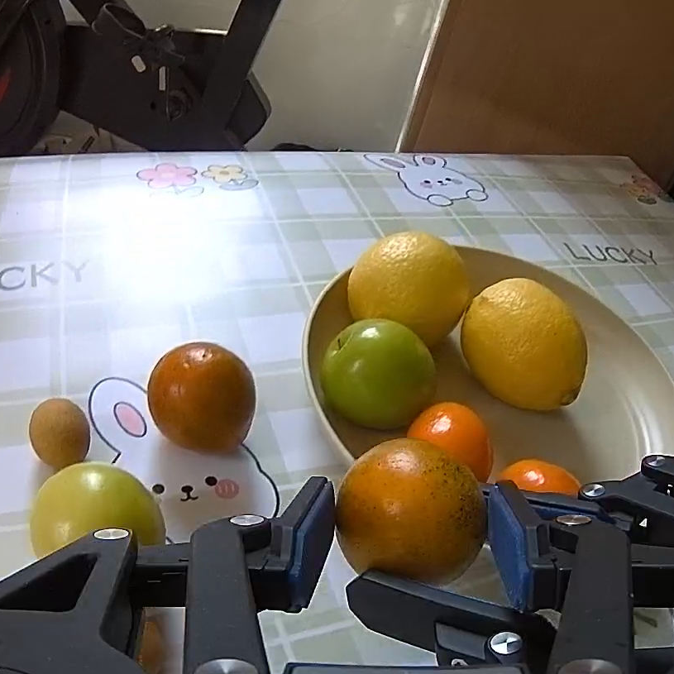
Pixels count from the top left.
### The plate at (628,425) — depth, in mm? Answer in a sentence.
The plate at (628,425) lies at roughly 308 mm from the camera.

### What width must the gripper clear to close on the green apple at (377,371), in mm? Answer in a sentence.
The green apple at (377,371) is approximately 48 mm in width.

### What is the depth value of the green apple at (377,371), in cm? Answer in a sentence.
The estimated depth of the green apple at (377,371) from the camera is 24.4 cm.

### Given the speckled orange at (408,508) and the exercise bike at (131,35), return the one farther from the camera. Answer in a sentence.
Of the speckled orange at (408,508) and the exercise bike at (131,35), the more remote from the camera is the exercise bike.

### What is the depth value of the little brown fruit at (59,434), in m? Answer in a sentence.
From the viewpoint of this photo, the little brown fruit at (59,434) is 0.203 m away.

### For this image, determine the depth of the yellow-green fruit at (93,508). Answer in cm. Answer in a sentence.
The yellow-green fruit at (93,508) has a depth from the camera of 16.3 cm.

